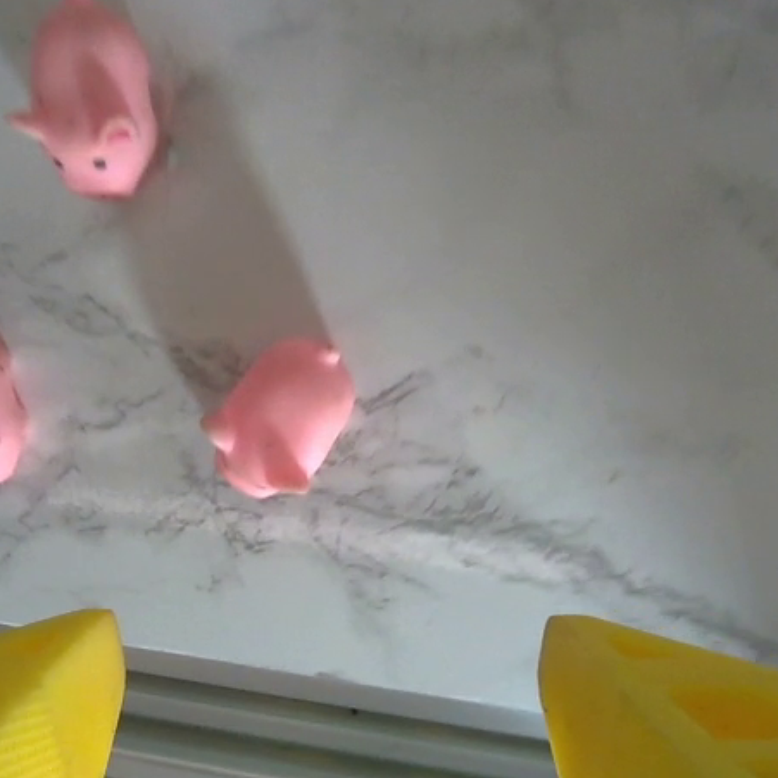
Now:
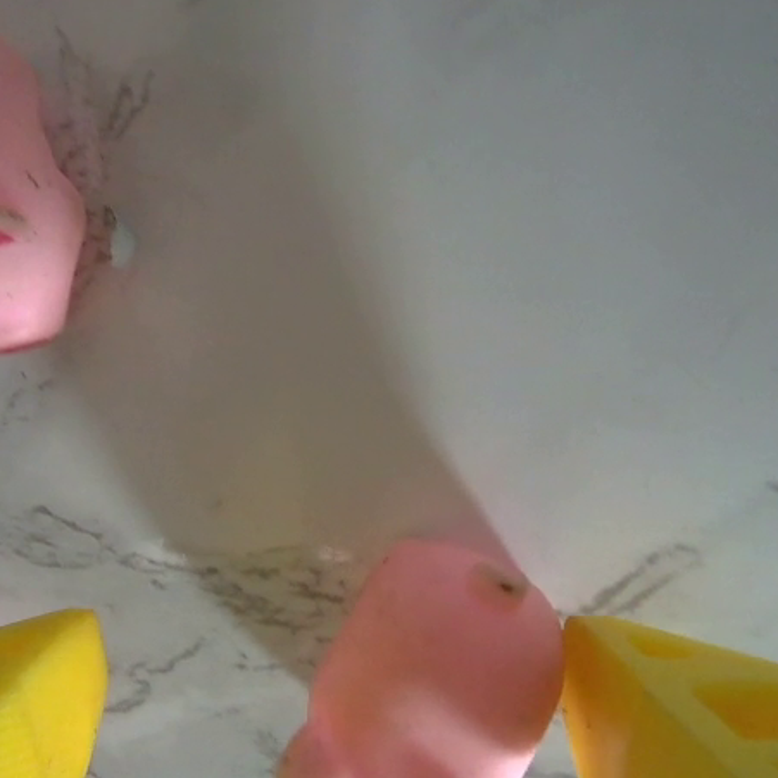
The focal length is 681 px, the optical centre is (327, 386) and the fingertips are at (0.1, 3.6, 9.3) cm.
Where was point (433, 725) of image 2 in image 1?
[279, 412]
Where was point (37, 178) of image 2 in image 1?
[144, 111]
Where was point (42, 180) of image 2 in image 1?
[146, 113]
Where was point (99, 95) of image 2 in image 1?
[180, 79]
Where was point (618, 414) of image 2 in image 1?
[403, 297]
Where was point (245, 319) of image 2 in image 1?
[227, 211]
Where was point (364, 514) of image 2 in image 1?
[268, 329]
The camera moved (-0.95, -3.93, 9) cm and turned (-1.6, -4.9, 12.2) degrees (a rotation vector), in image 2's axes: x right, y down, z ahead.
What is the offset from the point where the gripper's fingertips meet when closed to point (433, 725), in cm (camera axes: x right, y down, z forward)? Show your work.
Match in image 1: (279, 412)
Lens distortion: small
With the camera's turn undone = (279, 412) rotated by (1.6, 4.9, -12.2) degrees = (341, 396)
Parallax in y = 396 - 725 = -329 px
Pixels from centre = 396 - 386 = 10 px
Depth = (focal length * move down - pixels from centre * move ahead) / parallax = (681 * (-3.93) - 10 * 9) / (-329) = (-2676.33 - 90) / (-329) = -2766.33 / (-329) = 8.4 cm
Right of the camera = (x - centre x) * depth / focal length = (433 - 327) * 8.4 / 681 = 1.3 cm
Down from the camera = (y - centre y) * depth / focal length = (725 - 386) * 8.4 / 681 = 4.2 cm
From the fingertips = (right, down, depth) - fingertips = (1.3, 4.2, 8.4) - (0.1, 3.6, 9.3) = (1.2, 0.6, -0.9) cm
Between the fingers? yes
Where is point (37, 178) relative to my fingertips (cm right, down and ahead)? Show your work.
Match in image 1: (144, 111)
Lens distortion: small
With the camera's turn undone = (144, 111) rotated by (1.6, 4.9, -12.2) degrees = (148, 134)
Parallax in x = 148 - 37 = 111 px
Pixels from centre = 148 - 327 = -179 px
Depth = (focal length * move right - pixels from centre * move ahead) / parallax = (681 * (-0.95) - (-179) * 9) / 111 = (-646.95 - (-1611)) / 111 = 964.05 / 111 = 8.7 cm
Right of the camera = (x - centre x) * depth / focal length = (37 - 327) * 8.7 / 681 = -3.7 cm
Down from the camera = (y - centre y) * depth / focal length = (178 - 386) * 8.7 / 681 = -2.7 cm
From the fingertips = (right, down, depth) - fingertips = (-3.7, -2.7, 8.7) - (0.1, 3.6, 9.3) = (-3.8, -6.3, -0.6) cm
Between the fingers? no
